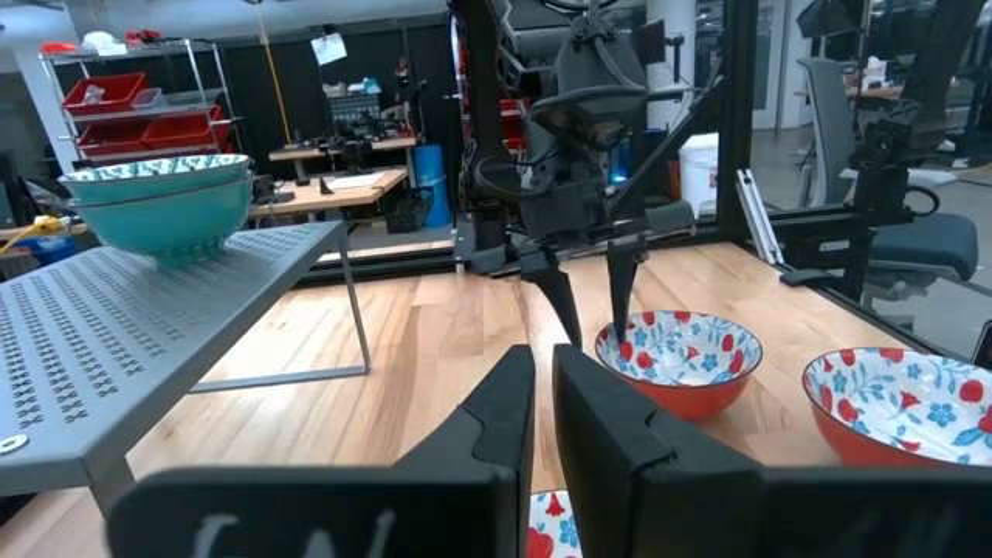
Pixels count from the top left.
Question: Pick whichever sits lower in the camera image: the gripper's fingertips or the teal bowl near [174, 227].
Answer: the gripper's fingertips

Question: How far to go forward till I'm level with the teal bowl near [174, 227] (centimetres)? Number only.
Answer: 23.4

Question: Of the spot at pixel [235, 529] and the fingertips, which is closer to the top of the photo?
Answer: the fingertips

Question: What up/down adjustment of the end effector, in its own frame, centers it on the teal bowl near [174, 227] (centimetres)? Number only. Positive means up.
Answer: -2.4

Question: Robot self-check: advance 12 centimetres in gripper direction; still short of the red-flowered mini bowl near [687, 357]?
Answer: yes

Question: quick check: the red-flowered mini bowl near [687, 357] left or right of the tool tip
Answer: right

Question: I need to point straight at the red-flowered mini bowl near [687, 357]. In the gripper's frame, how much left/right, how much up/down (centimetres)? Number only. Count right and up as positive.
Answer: 14.8, -14.7

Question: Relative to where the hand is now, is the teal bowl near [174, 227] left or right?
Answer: left

